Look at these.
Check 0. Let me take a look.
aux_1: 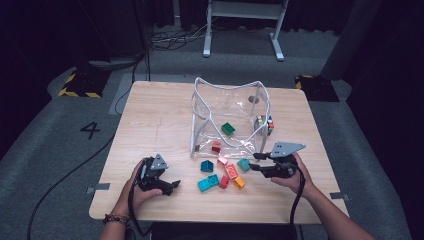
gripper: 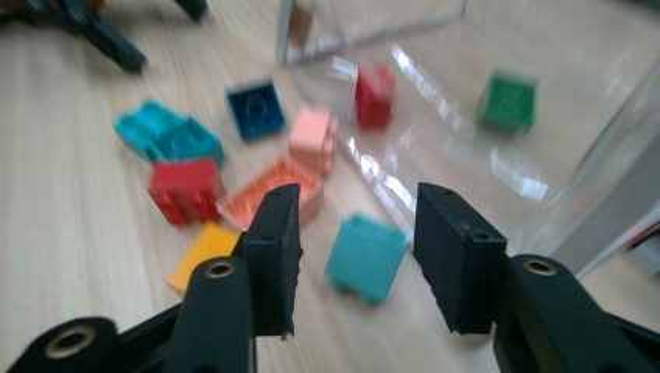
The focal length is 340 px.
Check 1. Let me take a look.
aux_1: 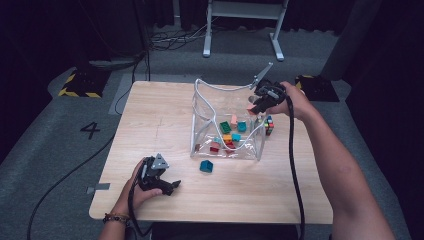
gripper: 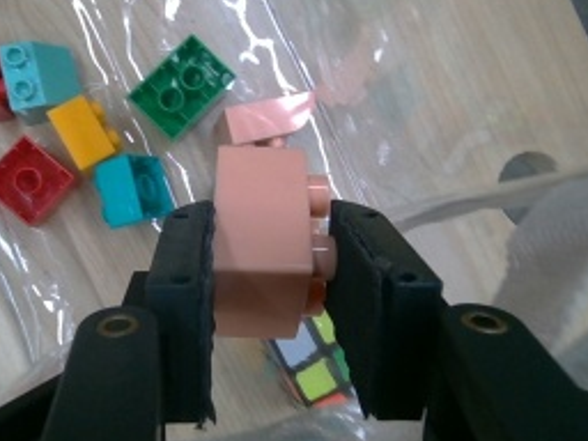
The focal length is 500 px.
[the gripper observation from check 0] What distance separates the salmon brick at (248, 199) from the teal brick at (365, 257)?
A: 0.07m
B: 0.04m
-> A: 0.07m
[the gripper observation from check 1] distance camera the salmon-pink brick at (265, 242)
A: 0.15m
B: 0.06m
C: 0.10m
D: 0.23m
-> C: 0.10m
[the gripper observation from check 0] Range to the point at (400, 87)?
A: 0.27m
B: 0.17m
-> A: 0.27m
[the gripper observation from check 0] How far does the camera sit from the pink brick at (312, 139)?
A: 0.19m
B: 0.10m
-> A: 0.19m
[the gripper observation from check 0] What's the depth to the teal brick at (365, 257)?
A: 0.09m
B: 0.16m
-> B: 0.16m
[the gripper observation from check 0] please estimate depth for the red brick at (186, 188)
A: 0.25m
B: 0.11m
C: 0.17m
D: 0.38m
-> C: 0.17m
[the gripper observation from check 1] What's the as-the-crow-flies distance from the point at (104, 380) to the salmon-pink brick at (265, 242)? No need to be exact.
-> 0.05m
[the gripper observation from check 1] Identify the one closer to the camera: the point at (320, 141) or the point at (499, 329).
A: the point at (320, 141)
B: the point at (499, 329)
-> B: the point at (499, 329)
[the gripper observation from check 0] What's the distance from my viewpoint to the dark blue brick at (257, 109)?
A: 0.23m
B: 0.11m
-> A: 0.23m
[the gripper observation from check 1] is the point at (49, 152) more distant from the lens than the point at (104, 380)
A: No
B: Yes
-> B: Yes
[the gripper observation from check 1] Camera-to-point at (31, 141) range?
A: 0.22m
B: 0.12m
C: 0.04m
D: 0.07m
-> A: 0.22m
